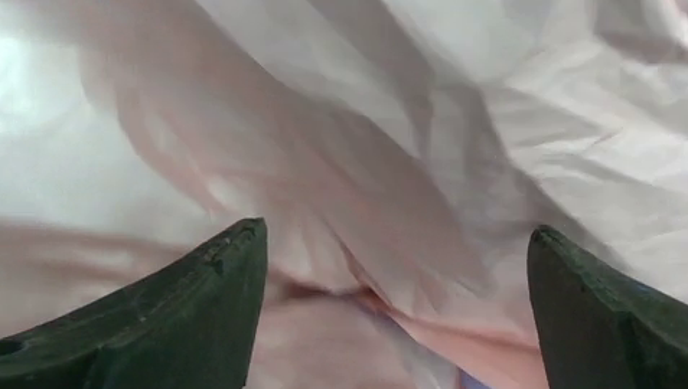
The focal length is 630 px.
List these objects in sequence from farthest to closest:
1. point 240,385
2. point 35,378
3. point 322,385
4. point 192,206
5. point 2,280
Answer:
point 322,385 > point 192,206 > point 2,280 > point 240,385 > point 35,378

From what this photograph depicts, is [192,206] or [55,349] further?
[192,206]

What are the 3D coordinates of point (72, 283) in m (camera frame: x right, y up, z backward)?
(-0.088, -0.029, -0.215)

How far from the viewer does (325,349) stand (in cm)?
25.3

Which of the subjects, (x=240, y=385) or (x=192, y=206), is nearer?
(x=240, y=385)

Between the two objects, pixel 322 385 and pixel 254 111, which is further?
pixel 322 385

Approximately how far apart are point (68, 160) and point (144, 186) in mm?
25

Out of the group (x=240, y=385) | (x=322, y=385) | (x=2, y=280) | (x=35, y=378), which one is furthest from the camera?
(x=322, y=385)

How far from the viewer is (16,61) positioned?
19.9 centimetres

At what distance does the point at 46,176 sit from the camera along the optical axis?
0.207 m

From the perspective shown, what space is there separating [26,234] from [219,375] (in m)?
0.120

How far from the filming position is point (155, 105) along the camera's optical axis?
221mm

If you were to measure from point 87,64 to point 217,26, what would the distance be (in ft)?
0.146

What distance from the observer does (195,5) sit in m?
0.220

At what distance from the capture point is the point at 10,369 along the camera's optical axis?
65mm

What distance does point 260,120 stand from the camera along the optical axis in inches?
9.10

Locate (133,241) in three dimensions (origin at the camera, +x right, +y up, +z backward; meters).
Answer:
(-0.071, -0.016, -0.222)

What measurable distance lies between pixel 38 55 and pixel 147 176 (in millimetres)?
51

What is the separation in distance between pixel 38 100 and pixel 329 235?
109mm

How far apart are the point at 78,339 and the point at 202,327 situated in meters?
0.026

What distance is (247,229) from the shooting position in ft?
0.455

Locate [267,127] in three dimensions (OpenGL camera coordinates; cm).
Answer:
(-2.7, 2.5, -23.2)

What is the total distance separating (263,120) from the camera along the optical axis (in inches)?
9.10
